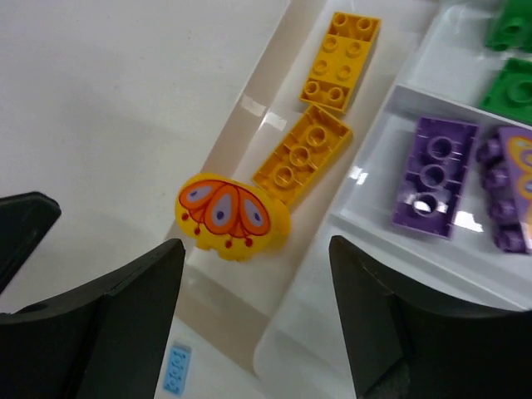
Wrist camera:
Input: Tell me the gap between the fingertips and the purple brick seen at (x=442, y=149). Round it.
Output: roughly 0.12m
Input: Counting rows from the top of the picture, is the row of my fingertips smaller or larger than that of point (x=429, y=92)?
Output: larger
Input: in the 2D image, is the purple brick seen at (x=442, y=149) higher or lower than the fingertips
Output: higher
